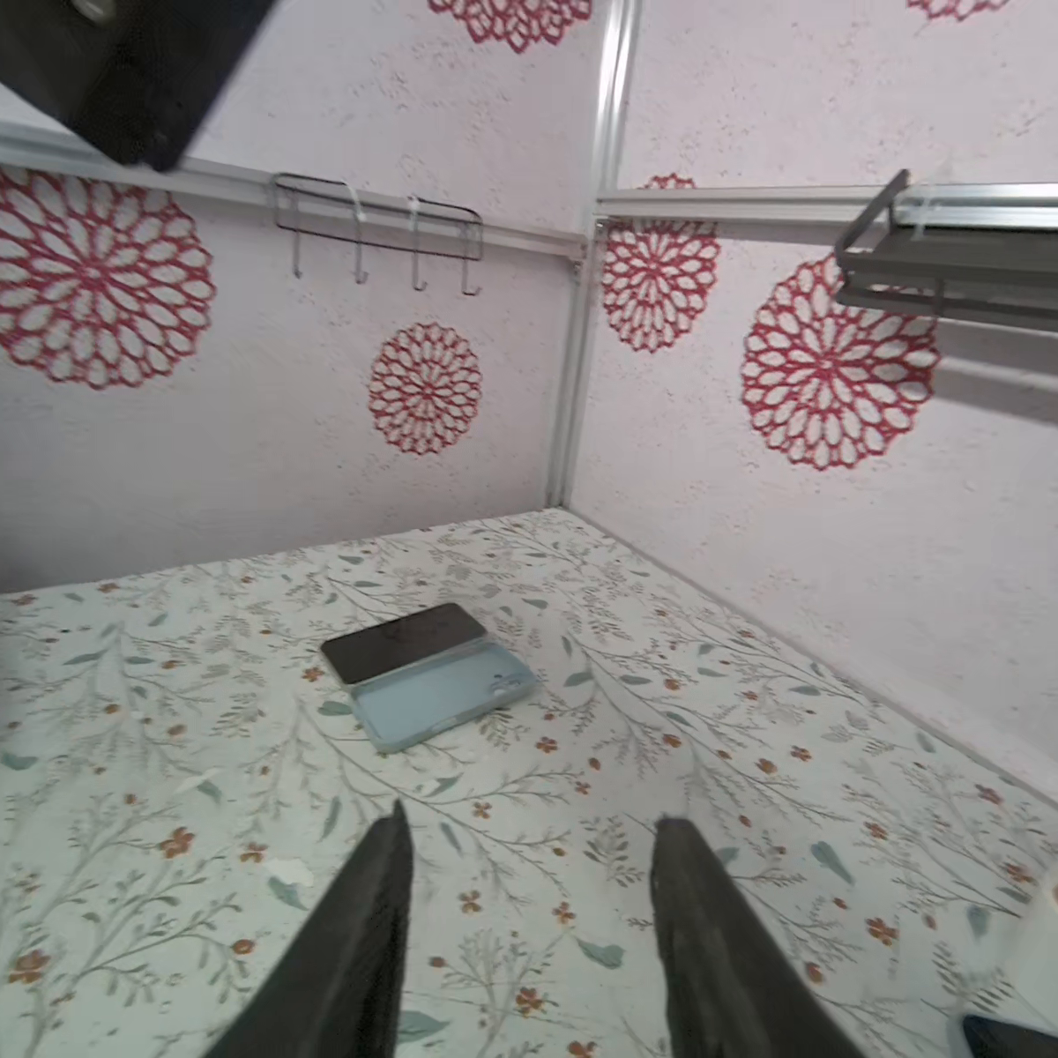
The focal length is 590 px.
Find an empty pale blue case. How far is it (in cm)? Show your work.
Pixel: (435, 696)
Edges: (362, 724), (517, 657)
Apparent span = √((517 − 362)² + (724 − 657)²) = 169 px
Actual span ≈ 15.0 cm
Distance = focal length × actual span ÷ apparent span = 590 × 15.0 ÷ 169 = 52.4 cm
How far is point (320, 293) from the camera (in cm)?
68.9
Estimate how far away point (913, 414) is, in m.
0.57
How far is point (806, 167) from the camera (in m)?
0.62
